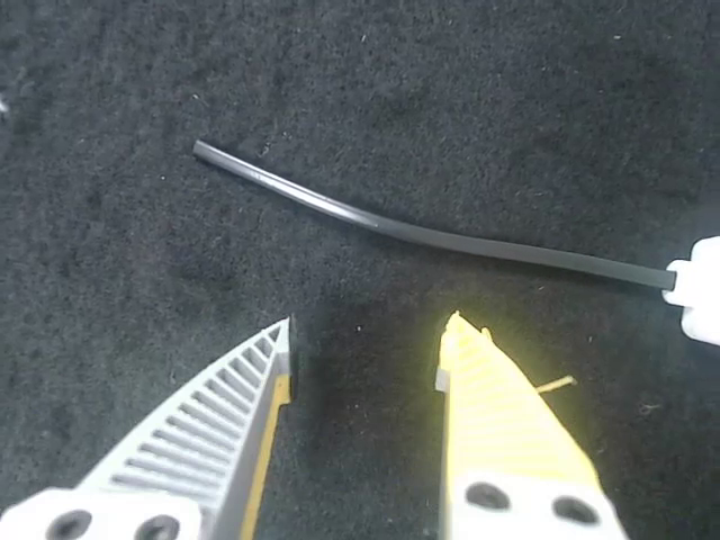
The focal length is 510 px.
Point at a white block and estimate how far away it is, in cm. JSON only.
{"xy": [703, 302], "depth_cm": 12.8}
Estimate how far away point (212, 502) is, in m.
0.075
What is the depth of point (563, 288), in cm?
13.4
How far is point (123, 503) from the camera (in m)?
0.070
